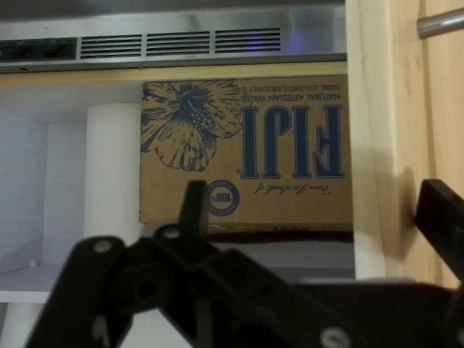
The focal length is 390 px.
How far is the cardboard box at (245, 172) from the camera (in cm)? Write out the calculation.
Physical size ~ 19.5 cm
Edges: (245, 79), (246, 230)
Apparent size = sqrt((246 - 245)**2 + (230 - 79)**2) = 151 px
Depth = focal length * physical size / apparent size = 390 * 19.5 / 151 = 50.4 cm
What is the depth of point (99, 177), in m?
0.625
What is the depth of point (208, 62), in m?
0.499
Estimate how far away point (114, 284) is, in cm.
10.0
